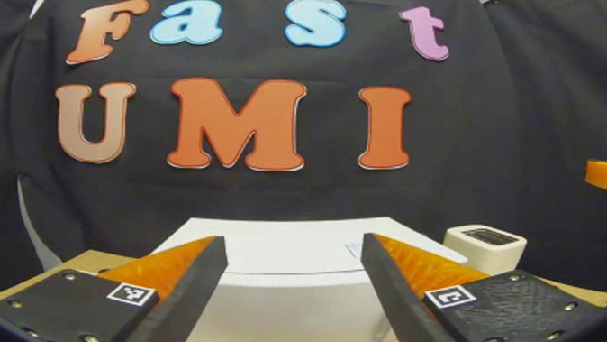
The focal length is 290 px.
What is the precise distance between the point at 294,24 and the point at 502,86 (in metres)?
0.839

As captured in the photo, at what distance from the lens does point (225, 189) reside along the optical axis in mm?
779

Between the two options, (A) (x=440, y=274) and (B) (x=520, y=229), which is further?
(B) (x=520, y=229)

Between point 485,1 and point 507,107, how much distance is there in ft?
2.089

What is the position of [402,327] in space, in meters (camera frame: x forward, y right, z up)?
(0.097, 0.040, -0.073)

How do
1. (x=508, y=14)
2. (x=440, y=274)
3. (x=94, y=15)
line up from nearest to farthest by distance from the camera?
(x=440, y=274) → (x=94, y=15) → (x=508, y=14)

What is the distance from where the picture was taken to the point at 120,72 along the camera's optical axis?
2.306 feet

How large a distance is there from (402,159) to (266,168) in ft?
1.315

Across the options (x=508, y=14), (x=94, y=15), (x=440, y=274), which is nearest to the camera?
(x=440, y=274)

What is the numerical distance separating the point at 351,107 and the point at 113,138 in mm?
714

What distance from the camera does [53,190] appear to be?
72.7 centimetres

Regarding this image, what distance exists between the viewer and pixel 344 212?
81.9 cm

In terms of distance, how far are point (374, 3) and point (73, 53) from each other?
3.565 ft

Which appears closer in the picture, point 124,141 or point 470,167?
point 124,141

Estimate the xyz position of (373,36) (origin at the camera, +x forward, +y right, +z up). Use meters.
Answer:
(0.811, 0.233, 0.478)

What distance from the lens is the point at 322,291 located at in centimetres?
30.5

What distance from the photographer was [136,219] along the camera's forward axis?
0.754m

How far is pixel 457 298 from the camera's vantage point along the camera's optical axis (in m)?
0.086

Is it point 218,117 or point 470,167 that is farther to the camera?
point 470,167

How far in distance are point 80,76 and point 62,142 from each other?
0.253 metres

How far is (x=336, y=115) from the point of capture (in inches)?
31.46

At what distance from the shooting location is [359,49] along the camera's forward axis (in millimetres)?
803

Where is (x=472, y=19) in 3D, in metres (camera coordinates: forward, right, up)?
(0.877, 0.716, 0.660)
